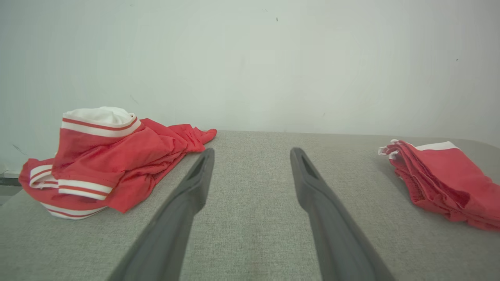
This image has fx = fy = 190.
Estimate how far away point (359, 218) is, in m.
0.223
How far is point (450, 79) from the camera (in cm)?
55.7
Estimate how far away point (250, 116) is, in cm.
58.9
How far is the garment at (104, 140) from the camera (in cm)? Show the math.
Real span ~ 12.4 cm
Opposite edges: (77, 109), (149, 194)
Span in the image = sqrt((149 - 77)**2 + (194 - 109)**2) = 111 px
Distance from the camera = focal length * real span / span in the image = 190 * 12.4 / 111 = 21.2 cm
